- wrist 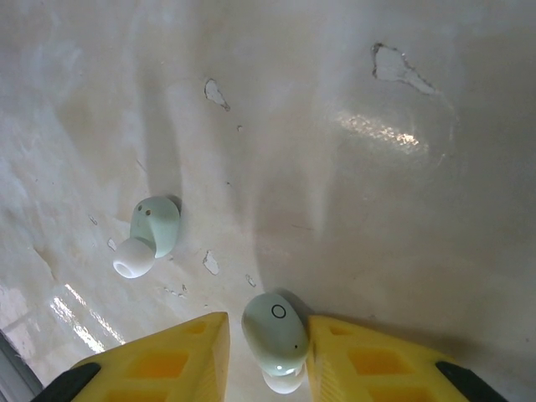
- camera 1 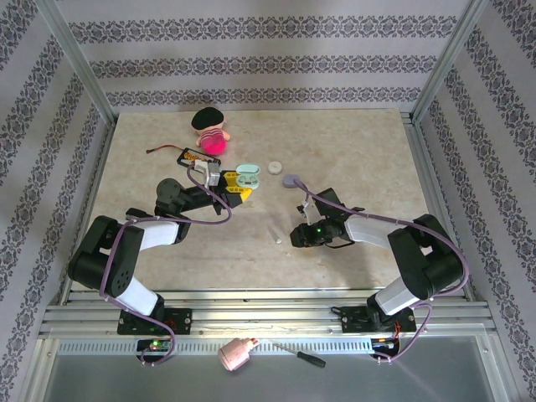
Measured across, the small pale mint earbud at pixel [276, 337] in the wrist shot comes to 1.5 centimetres.
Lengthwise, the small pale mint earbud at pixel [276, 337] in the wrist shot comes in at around 2.8 centimetres.
